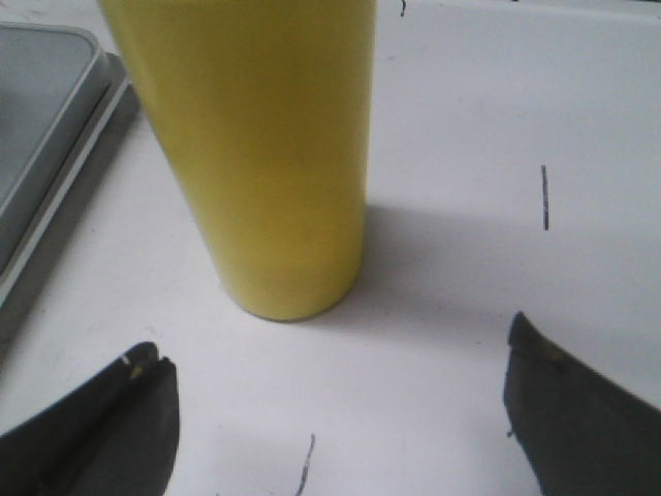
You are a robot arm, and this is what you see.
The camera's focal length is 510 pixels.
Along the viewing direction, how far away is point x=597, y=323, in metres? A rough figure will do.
It's about 0.20 metres away.
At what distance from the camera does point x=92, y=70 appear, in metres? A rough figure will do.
That's 0.24 metres.
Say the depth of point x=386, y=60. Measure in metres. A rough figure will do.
About 0.30 metres from the camera.
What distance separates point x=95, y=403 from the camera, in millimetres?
About 86 millimetres.
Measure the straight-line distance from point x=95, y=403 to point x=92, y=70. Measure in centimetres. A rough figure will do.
Somewhere around 20 centimetres.
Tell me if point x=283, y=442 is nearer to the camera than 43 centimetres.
Yes.
